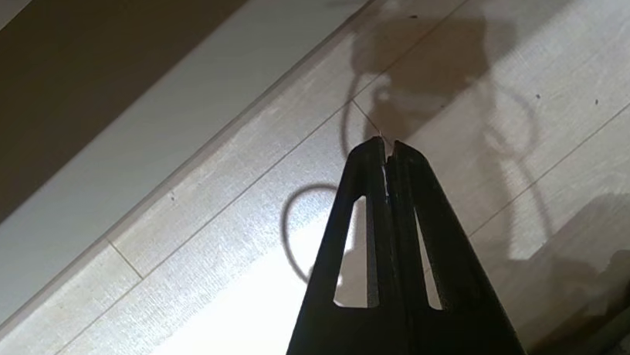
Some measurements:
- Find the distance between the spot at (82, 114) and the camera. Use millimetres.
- 480 mm
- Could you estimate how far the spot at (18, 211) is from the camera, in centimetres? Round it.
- 49 cm
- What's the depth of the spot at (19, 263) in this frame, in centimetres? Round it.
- 50 cm
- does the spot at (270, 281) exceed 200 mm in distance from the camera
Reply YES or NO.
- YES
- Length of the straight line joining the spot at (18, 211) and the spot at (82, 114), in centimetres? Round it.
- 12 cm
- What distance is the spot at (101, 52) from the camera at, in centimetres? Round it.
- 47 cm
